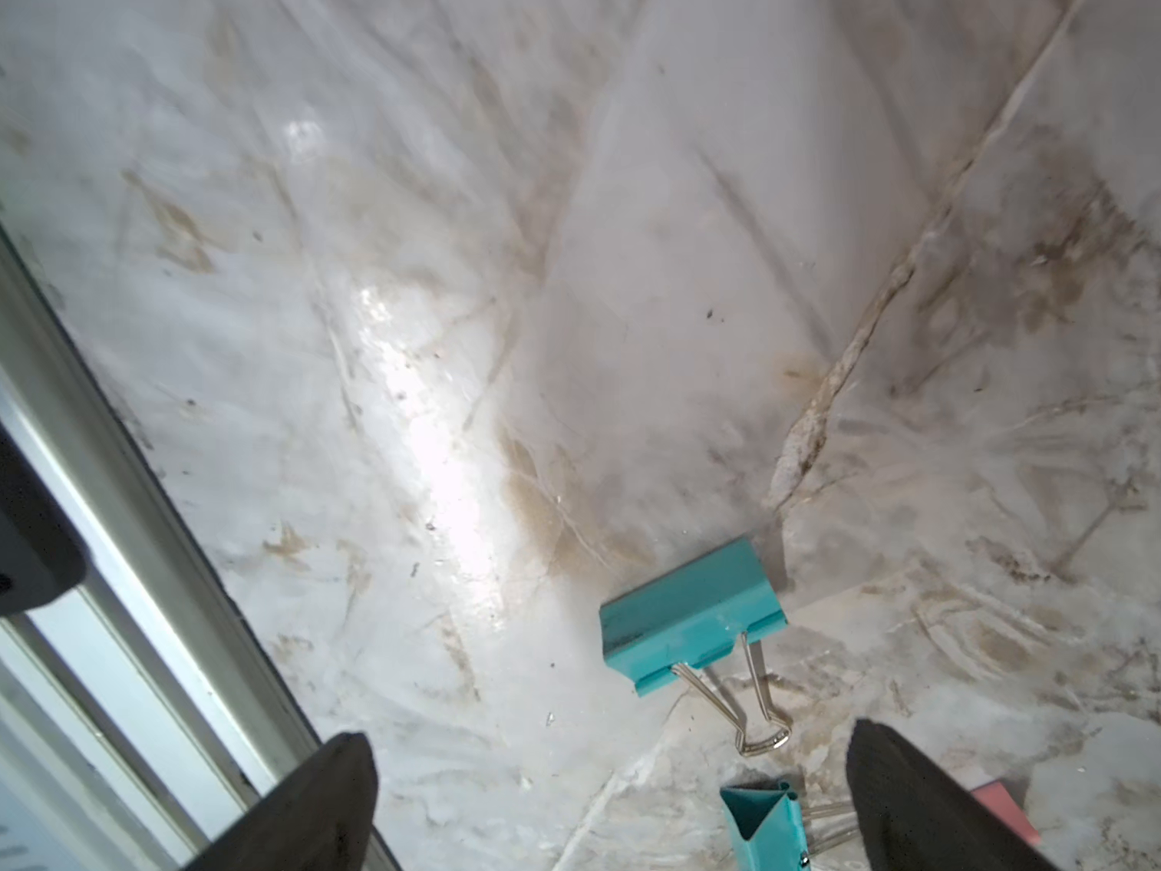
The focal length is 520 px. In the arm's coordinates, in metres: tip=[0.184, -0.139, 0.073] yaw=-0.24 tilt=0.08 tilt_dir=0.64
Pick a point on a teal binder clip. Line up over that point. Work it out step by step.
Teal binder clip: at (674, 627)
Spot straight below the gripper: (601, 549)
Offset right in the image ≈ 0.020 m
Offset up in the image ≈ -0.015 m
Image right, in the arm's axes = (cos(yaw), sin(yaw)) = (cos(-0.24), sin(-0.24)) = (0.971, -0.238)
Image up, in the arm's axes = (-sin(yaw), cos(yaw)) = (0.238, 0.971)
Move = offset right × image right + offset up × image up = 0.020 × (0.971, -0.238) + (-0.015) × (0.238, 0.971) = (0.016, -0.019) m
New position = tip + move = (0.184, -0.139) + (0.016, -0.019) = (0.200, -0.158) m
Distance to move = √(0.016² + (-0.019)²) = 0.025 m
Lined up to begin with (within 0.02 m)? 0.025 ≥ 0.02, so no
